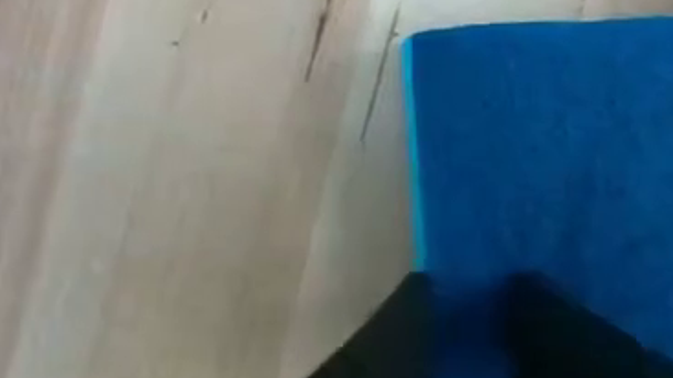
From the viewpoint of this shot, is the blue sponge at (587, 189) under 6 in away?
Yes.
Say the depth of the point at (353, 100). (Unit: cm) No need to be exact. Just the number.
11
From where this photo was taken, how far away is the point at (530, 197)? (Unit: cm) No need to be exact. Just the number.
9
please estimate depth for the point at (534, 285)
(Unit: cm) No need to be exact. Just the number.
9
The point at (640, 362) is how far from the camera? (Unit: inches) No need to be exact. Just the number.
3
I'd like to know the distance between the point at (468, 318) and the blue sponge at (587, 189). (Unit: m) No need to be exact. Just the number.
0.03
